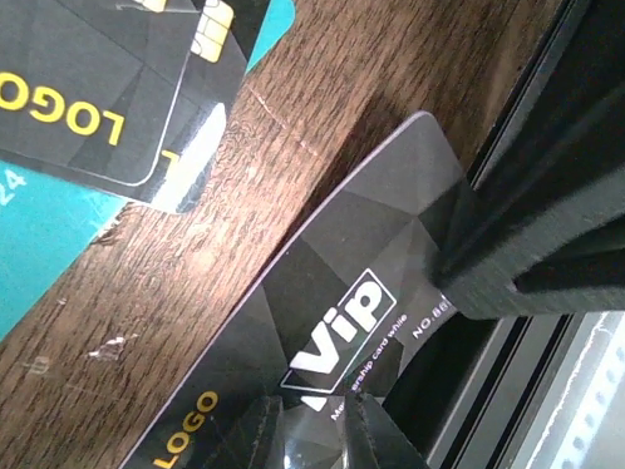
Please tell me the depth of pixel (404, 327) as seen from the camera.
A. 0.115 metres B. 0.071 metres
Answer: A.
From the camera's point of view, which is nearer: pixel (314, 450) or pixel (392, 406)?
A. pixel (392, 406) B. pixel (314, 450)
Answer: B.
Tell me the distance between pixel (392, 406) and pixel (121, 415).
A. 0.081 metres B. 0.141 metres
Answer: A.
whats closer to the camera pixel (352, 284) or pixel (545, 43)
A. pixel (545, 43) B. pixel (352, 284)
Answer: B.
